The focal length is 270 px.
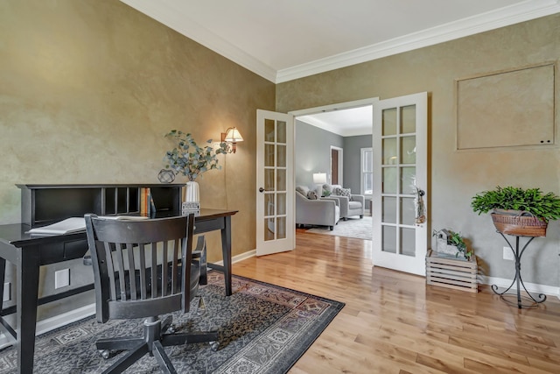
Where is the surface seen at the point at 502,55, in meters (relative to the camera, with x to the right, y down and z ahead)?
(2.14, -1.26, 2.55)

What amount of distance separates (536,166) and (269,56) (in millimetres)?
3085

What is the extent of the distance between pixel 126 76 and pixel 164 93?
14.0 inches

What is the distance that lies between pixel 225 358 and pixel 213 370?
0.34ft

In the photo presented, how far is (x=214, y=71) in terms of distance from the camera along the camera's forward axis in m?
3.06

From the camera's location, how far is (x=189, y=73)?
2.77 m

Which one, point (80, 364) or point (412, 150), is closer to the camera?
point (80, 364)

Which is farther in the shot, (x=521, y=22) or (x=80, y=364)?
(x=521, y=22)

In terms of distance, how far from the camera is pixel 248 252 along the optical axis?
140 inches

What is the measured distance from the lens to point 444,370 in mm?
1432

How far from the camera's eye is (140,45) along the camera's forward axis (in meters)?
2.34

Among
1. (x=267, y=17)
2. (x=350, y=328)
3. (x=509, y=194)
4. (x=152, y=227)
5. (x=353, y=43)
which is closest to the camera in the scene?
(x=152, y=227)

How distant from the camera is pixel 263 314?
6.70 ft

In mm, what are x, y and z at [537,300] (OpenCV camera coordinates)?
(2207, 974, 2273)

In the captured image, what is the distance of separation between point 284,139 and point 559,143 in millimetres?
2873

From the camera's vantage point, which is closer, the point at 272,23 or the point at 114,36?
the point at 114,36

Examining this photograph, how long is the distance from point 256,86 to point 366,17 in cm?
160

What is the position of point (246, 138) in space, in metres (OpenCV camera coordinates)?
(-0.45, -0.64, 3.53)

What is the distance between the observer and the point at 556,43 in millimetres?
2359

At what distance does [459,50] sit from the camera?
2.74 m

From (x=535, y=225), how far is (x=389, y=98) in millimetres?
1829

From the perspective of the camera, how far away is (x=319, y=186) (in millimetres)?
6703

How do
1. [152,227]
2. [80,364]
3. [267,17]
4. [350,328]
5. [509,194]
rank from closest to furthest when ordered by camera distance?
1. [152,227]
2. [80,364]
3. [350,328]
4. [509,194]
5. [267,17]
